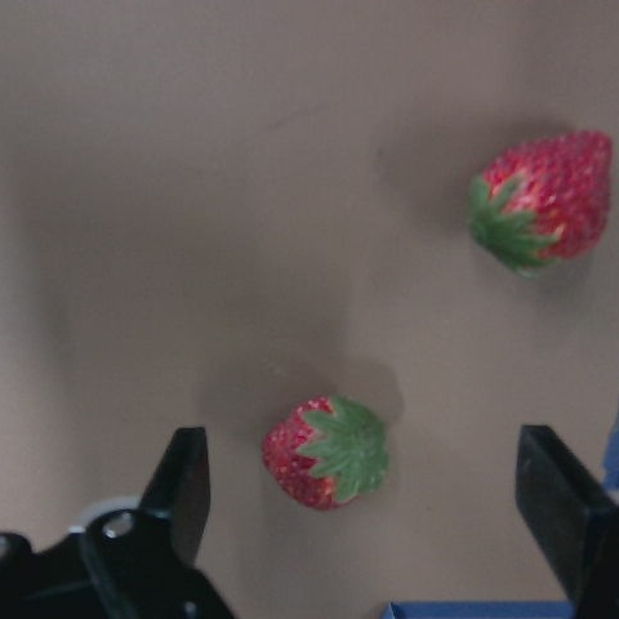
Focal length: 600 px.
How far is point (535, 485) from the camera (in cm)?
13.6
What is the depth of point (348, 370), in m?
0.18
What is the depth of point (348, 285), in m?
0.17
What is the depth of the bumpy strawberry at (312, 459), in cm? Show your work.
Physical span ≈ 3.4 cm
Opposite edges: (274, 478), (382, 425)
Apparent span = √((382 − 274)² + (478 − 425)²) = 120 px
Depth = focal length × physical span / apparent span = 600 × 3.4 / 120 = 17.0 cm
